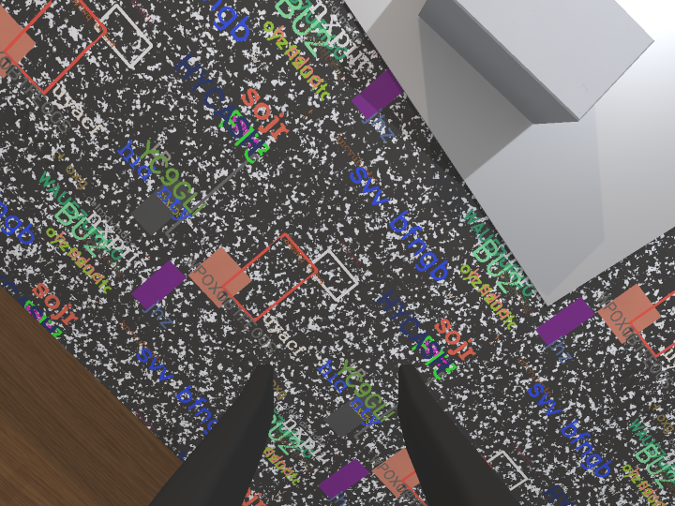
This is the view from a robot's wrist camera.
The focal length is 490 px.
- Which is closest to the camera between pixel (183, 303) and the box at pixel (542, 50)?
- The box at pixel (542, 50)
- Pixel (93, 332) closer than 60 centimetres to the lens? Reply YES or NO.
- YES
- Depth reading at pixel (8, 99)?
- 27.7 centimetres
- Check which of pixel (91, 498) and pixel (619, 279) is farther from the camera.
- Pixel (91, 498)
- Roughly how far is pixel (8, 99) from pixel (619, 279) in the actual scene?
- 36.8 centimetres
